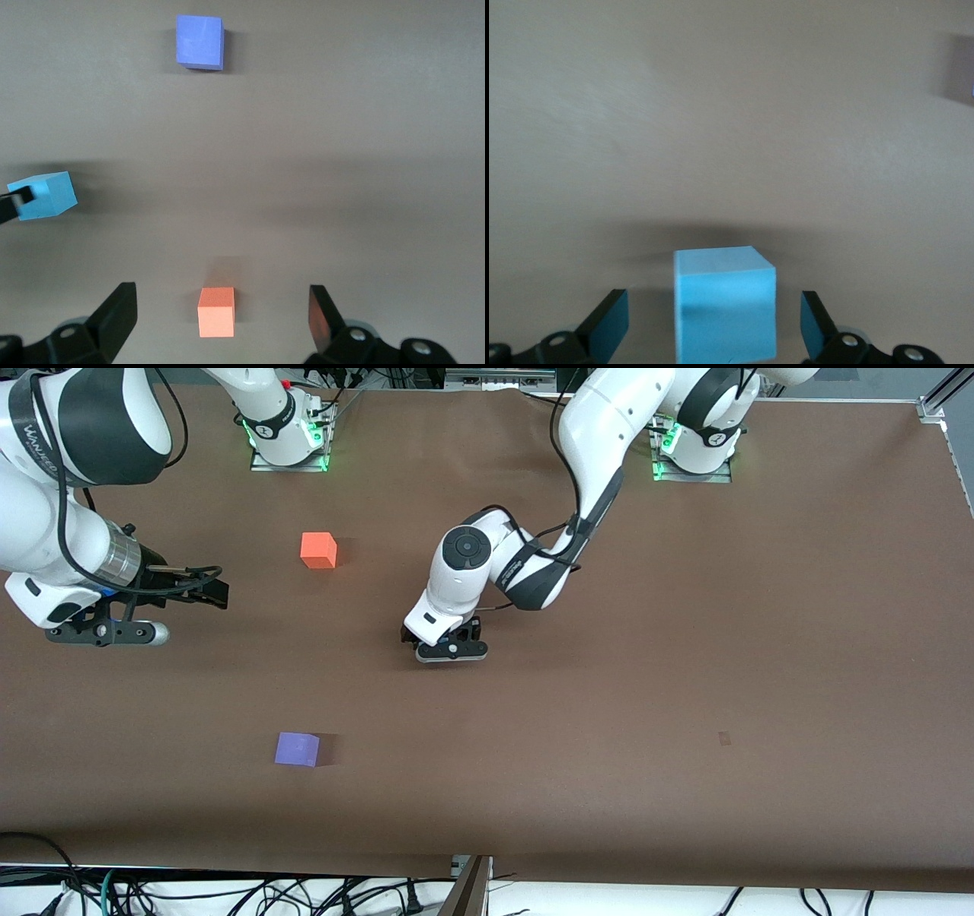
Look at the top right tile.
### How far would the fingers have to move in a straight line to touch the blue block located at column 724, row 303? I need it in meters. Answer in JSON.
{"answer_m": 0.006}

